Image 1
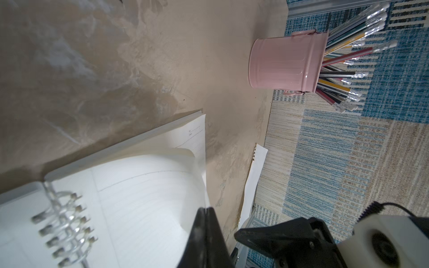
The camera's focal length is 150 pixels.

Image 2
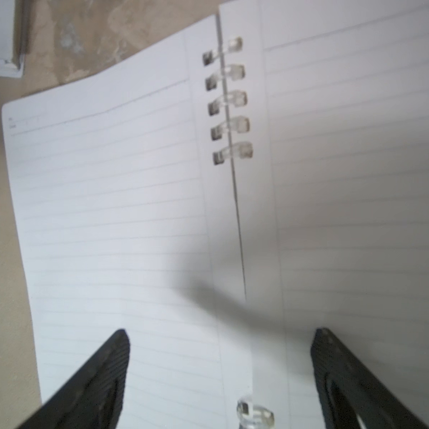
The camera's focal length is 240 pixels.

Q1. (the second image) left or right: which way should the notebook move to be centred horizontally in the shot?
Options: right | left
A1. left

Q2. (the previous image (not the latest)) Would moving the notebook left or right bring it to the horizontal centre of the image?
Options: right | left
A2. right

